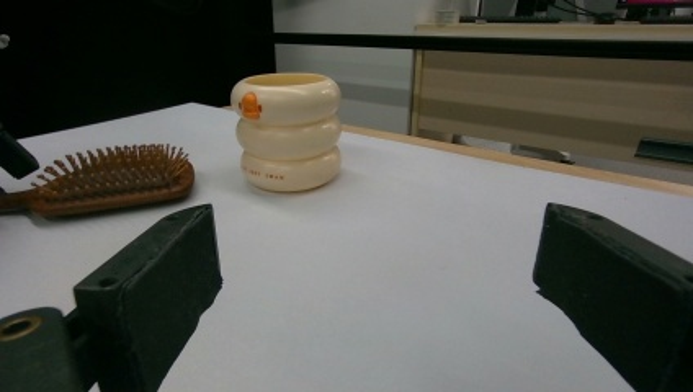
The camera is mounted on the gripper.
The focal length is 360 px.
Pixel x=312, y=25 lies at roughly 158.6 cm from the camera.
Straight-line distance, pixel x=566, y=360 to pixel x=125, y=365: 19.9 cm.
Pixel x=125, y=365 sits 6.0 cm from the camera.
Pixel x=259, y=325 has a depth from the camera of 20.0 cm.
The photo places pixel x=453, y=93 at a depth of 143.4 cm.
